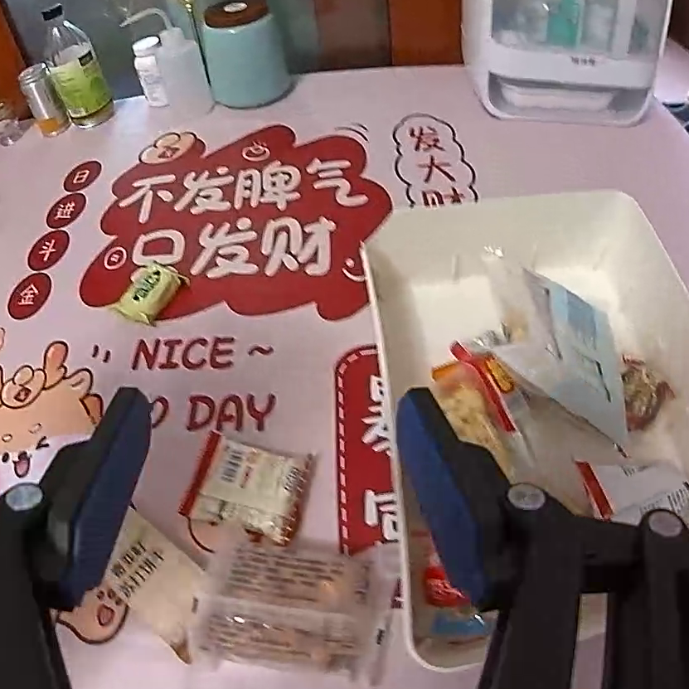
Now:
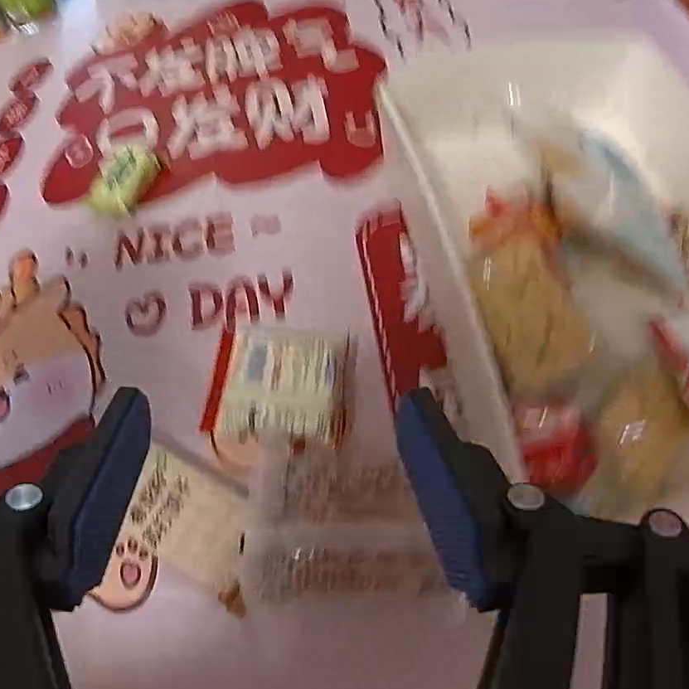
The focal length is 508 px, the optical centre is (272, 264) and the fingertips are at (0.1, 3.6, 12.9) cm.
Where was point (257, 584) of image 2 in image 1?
[202, 639]
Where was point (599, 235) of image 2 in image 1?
[540, 388]
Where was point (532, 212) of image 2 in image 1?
[489, 360]
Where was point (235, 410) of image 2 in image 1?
[209, 501]
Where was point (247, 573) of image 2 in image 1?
[195, 629]
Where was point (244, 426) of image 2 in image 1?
[213, 514]
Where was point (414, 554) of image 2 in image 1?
[326, 633]
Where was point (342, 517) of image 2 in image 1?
[275, 597]
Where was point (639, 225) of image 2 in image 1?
[577, 381]
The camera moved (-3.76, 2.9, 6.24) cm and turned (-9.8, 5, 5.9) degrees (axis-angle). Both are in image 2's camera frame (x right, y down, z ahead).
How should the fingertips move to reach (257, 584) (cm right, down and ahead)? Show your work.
Same point in image 1: (202, 639)
Lens distortion: too large to triangulate
Depth ≈ 21.2 cm
Right of the camera ≈ -0.7 cm
Down from the camera ≈ 15.6 cm
From the fingertips = (right, down, depth) - fingertips = (-0.7, 15.6, 21.2) - (0.1, 3.6, 12.9) = (-0.8, 12.0, 8.3) cm
Between the fingers? no
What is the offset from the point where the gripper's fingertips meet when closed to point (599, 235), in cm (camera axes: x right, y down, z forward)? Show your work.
Same point in image 1: (540, 388)
Lens distortion: too large to triangulate
Depth ≈ 23.6 cm
Right of the camera ≈ 17.9 cm
Down from the camera ≈ -1.5 cm
From the fingertips = (right, down, depth) - fingertips = (17.9, -1.5, 23.6) - (0.1, 3.6, 12.9) = (17.8, -5.1, 10.7) cm
Between the fingers? no
